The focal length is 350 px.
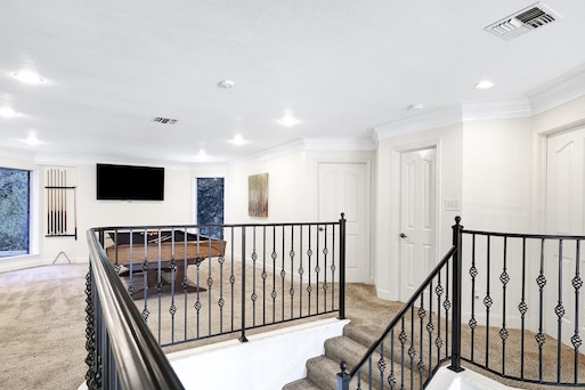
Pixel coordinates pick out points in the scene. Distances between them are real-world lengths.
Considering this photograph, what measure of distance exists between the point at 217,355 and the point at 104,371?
2220 millimetres

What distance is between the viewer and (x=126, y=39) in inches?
95.0

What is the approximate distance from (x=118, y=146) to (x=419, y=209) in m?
5.35

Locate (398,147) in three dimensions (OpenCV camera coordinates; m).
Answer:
(1.39, -0.61, 4.63)

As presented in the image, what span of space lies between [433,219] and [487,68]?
1.92m

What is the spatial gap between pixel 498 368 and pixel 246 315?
2418 millimetres

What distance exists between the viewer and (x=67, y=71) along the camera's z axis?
2963mm

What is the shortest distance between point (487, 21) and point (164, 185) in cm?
768

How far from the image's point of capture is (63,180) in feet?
24.8

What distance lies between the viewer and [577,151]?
3173 mm

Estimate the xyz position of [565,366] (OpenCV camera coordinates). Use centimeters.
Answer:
(216, 136, 270)

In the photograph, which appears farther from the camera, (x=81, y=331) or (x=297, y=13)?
(x=81, y=331)

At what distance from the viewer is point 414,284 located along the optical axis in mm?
4403

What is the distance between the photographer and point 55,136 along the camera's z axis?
564cm

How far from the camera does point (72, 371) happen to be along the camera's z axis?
2.81 metres

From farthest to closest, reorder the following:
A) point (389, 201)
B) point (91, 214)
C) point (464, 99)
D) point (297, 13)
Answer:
1. point (91, 214)
2. point (389, 201)
3. point (464, 99)
4. point (297, 13)

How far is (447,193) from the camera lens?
3965mm

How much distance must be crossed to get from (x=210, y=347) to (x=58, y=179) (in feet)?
20.9

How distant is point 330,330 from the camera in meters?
3.52

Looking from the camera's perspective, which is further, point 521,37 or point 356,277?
point 356,277

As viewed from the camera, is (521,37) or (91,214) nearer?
(521,37)

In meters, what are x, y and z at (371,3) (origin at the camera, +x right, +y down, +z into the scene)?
(0.43, -1.04, 1.97)

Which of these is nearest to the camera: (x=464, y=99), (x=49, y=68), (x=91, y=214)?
(x=49, y=68)
